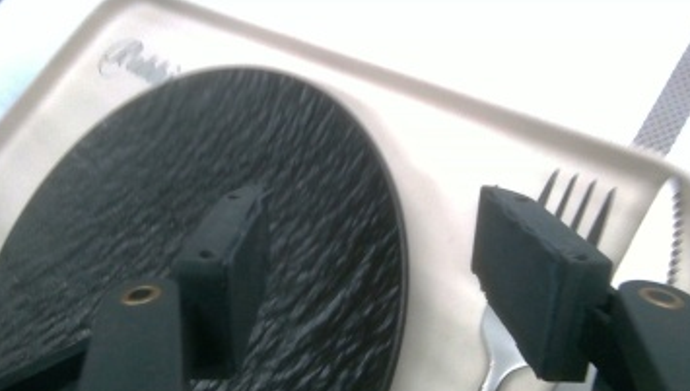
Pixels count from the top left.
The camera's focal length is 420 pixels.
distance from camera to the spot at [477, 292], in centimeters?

About 15.2 centimeters.

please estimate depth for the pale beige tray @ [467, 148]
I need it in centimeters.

That's 17.4 centimeters.

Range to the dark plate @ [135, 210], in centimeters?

Looks like 20.7 centimeters.

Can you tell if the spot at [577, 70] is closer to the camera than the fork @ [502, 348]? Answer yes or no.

No.

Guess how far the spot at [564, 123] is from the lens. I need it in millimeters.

157 millimeters from the camera.

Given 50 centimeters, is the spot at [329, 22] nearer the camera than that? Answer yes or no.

Yes.

